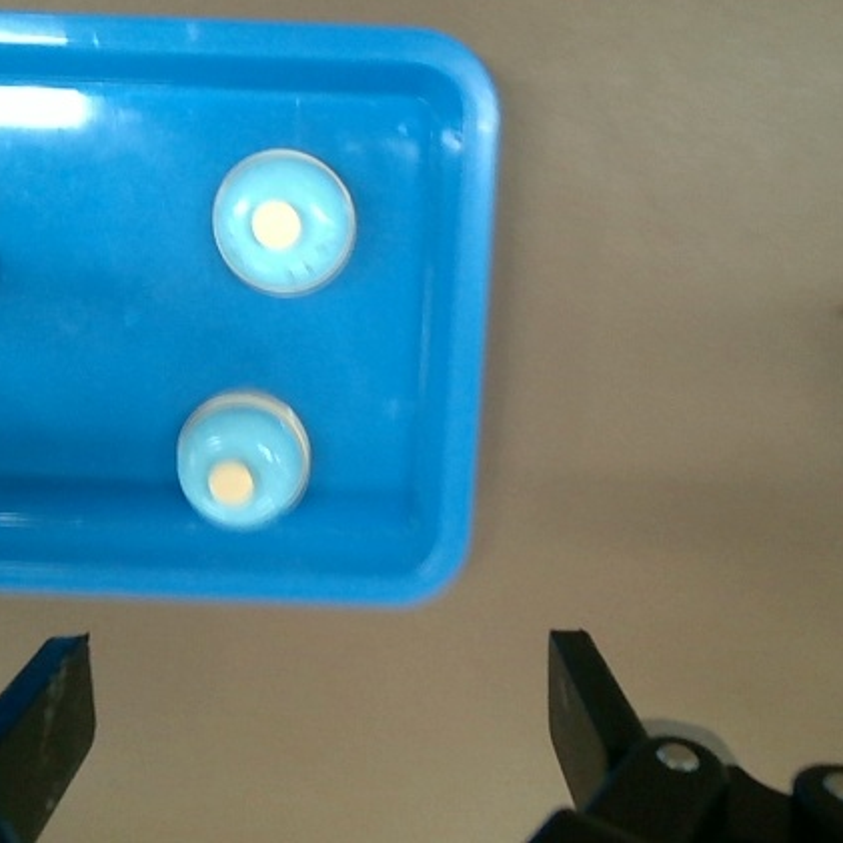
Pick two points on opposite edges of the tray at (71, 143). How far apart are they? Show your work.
Real span ≈ 26.3 cm
Edge pixels: (94, 592), (114, 18)
Apparent span = √((114 − 94)² + (592 − 18)²) = 574 px
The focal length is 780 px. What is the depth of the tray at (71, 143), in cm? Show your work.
Distance = focal length × real span ÷ apparent span = 780 × 26.3 ÷ 574 = 35.7 cm
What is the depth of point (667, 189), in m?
0.36
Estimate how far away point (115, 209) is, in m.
0.36
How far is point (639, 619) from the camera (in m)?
0.41
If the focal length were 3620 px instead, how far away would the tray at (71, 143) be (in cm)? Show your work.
Distance = focal length × real span ÷ apparent span = 3620 × 26.3 ÷ 574 = 165.9 cm
